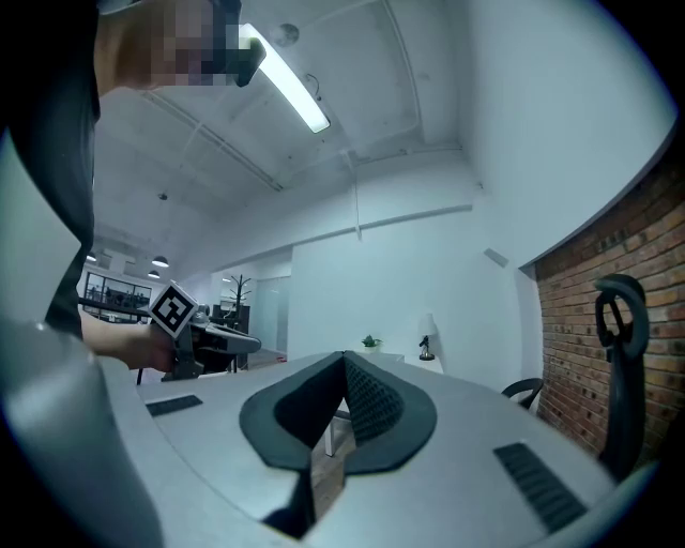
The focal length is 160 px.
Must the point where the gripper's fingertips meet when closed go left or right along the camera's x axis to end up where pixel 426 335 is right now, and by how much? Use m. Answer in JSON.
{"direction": "right", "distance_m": 0.689}

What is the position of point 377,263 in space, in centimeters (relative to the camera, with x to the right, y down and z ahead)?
(34.1, -10.0, 167.0)

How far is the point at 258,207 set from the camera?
114.18 inches

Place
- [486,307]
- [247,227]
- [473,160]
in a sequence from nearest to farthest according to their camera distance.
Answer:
[486,307], [473,160], [247,227]

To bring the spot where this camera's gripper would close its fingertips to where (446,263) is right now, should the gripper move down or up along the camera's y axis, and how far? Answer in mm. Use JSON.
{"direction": "up", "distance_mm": 143}

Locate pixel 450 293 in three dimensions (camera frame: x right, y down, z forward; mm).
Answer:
(947, 184, 1301)

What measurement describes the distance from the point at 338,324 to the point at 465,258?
1.430 metres

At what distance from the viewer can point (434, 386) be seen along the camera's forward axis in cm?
6.0

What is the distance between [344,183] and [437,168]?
3.949ft

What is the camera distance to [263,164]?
219.5 cm

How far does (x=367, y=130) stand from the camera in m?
1.516

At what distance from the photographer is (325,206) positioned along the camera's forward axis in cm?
209.4

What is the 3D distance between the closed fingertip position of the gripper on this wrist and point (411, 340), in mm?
1499

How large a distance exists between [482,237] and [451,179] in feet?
2.406

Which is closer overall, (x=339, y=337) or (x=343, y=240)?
(x=339, y=337)

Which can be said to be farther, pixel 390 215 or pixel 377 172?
pixel 377 172

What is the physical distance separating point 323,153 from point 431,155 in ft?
4.862

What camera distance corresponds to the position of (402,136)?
1.692m

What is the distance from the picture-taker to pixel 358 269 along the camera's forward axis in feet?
5.736

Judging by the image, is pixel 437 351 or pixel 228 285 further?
pixel 228 285

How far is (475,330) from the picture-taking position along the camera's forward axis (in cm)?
112.9

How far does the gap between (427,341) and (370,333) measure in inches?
21.29

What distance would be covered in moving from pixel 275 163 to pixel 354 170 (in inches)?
52.47

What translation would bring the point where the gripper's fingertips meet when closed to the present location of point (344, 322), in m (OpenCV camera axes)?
(0.000, 0.472, 1.568)

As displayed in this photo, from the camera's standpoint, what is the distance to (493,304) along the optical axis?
1.105 m

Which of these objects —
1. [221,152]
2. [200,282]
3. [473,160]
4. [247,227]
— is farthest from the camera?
[200,282]

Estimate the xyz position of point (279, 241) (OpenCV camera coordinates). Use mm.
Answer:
(-987, -488, 2337)
